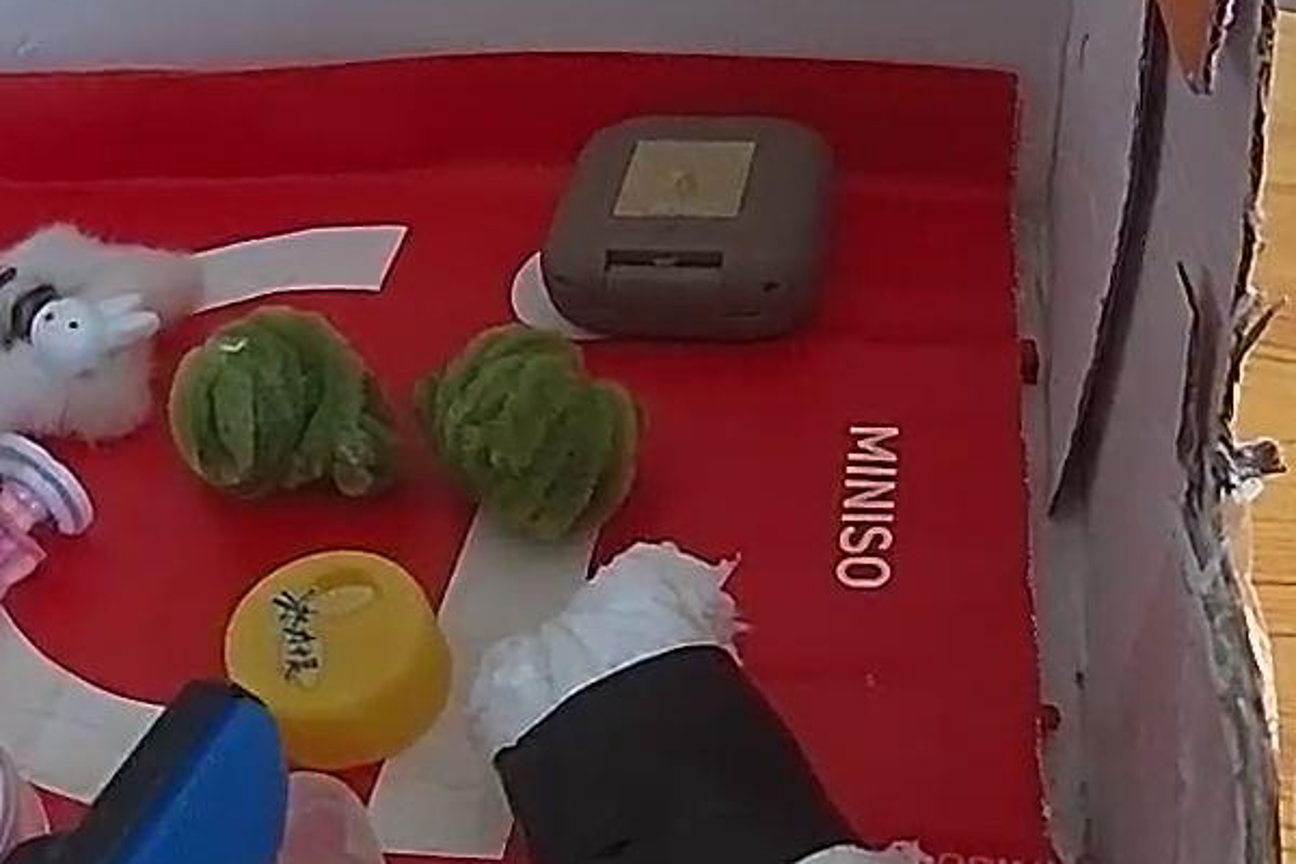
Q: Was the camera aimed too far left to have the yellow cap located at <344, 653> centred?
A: No.
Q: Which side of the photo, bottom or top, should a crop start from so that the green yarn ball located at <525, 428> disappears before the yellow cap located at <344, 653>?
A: Top.
